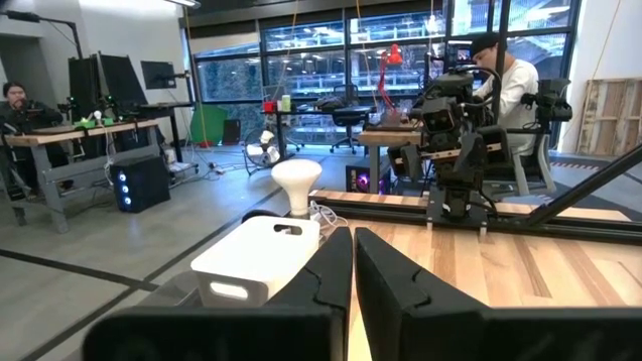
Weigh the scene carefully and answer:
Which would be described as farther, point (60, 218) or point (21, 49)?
point (21, 49)

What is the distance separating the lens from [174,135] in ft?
14.514

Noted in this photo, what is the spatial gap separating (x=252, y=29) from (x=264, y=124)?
140.5cm

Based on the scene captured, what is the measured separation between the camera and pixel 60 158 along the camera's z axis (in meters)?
3.051

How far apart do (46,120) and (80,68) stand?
612 mm

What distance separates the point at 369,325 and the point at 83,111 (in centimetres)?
402.9

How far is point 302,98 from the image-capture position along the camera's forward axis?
15.972 feet

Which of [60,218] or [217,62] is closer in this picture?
[60,218]

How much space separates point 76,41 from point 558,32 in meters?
5.664

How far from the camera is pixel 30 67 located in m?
3.958

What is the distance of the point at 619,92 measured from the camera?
343.7cm

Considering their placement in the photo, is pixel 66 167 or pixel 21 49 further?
pixel 21 49

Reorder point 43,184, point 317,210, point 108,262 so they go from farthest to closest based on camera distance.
point 43,184
point 108,262
point 317,210

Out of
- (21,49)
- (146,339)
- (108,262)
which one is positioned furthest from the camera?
(21,49)

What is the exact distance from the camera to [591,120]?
358.7 cm

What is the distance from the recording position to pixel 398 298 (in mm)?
63

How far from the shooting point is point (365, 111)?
3564mm

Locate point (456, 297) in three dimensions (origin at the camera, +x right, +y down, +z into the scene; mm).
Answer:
(26, 22, 62)

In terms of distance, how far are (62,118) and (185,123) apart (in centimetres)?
176.4

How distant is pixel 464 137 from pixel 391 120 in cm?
163.9

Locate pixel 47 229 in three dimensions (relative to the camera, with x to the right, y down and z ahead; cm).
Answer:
(-249.7, 44.8, 297.2)

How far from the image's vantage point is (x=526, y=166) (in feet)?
6.654

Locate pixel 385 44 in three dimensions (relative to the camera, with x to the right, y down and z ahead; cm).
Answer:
(85.3, -178.8, 430.6)
